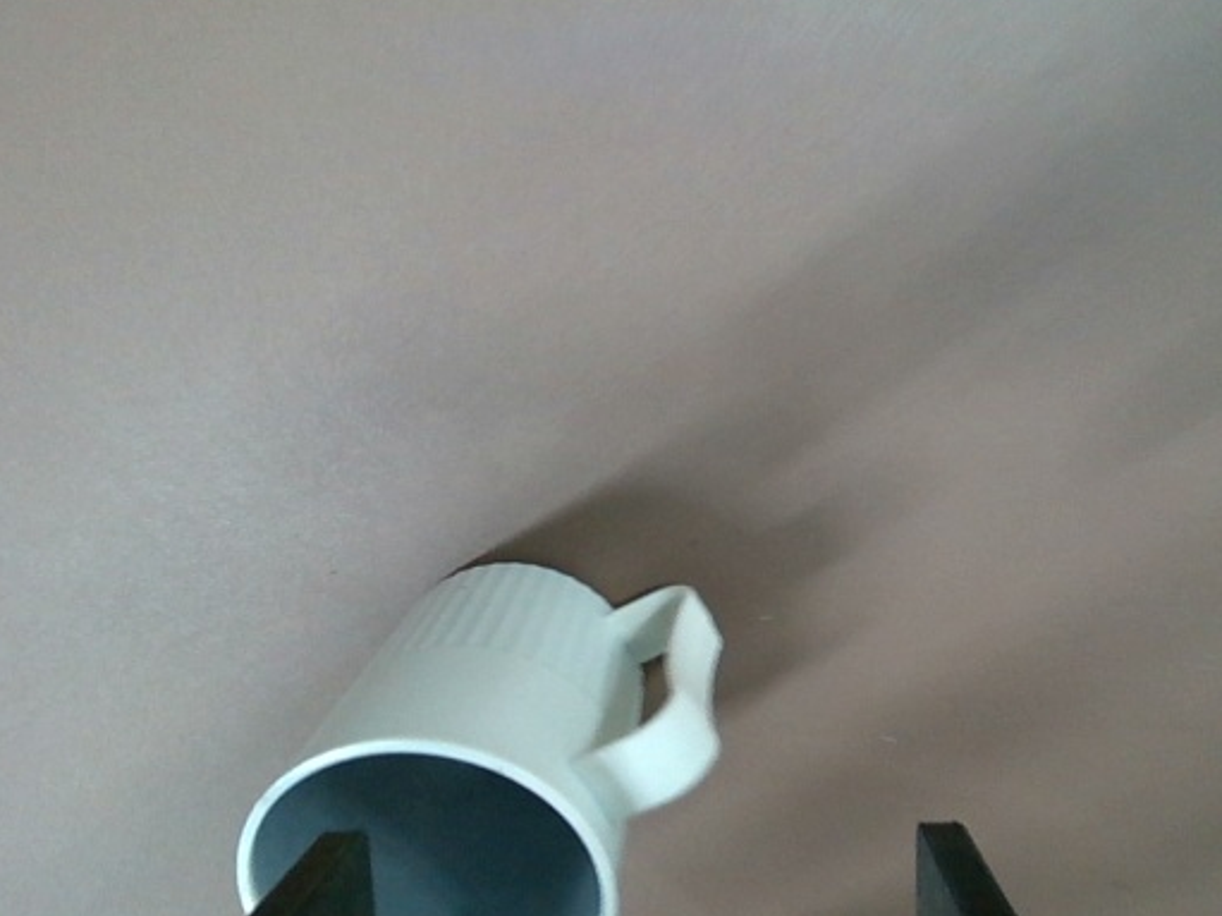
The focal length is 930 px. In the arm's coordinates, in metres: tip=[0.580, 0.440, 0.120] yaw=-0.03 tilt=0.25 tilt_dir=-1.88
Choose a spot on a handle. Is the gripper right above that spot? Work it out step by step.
Handle: pixel (666, 756)
Going straight down, the gripper lands at: (672, 710)
Gap right in the picture ≈ -0.002 m
Gap up in the picture ≈ -0.009 m
Picture right, in the arm's axes = (cos(yaw), sin(yaw)) = (cos(-0.03), sin(-0.03)) = (1.000, -0.030)
Picture up, in the arm's axes = (-sin(yaw), cos(yaw)) = (0.030, 1.000)
Move = gap right · picture right + gap up · picture up = -0.002 · (1.000, -0.030) + (-0.009) · (0.030, 1.000) = (-0.002, -0.009) m
Goal = tip + move = (0.580, 0.440) + (-0.002, -0.009) = (0.578, 0.431) m
Distance to move = √((-0.002)² + (-0.009)²) = 0.009 m
Lined up (within 0.02 m)? 0.009 < 0.02, so yes
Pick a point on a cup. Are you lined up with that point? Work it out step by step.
Cup: pixel (491, 752)
Going straight down, the gripper lands at: (672, 710)
Gap right in the picture ≈ -0.033 m
Gap up in the picture ≈ 0.006 m, ignoring height (the point only appears below the landing spot because of the viewpoint)
Picture right, in the arm's axes = (cos(yaw), sin(yaw)) = (cos(-0.03), sin(-0.03)) = (1.000, -0.030)
Picture up, in the arm's axes = (-sin(yaw), cos(yaw)) = (0.030, 1.000)
Move = gap right · picture right + gap up · picture up = -0.033 · (1.000, -0.030) + 0.006 · (0.030, 1.000) = (-0.033, 0.007) m
Goal = tip + move = (0.580, 0.440) + (-0.033, 0.007) = (0.547, 0.447) m
Distance to move = √((-0.033)² + 0.007²) = 0.034 m
Lined up (within 0.02 m)? 0.034 ≥ 0.02, so no
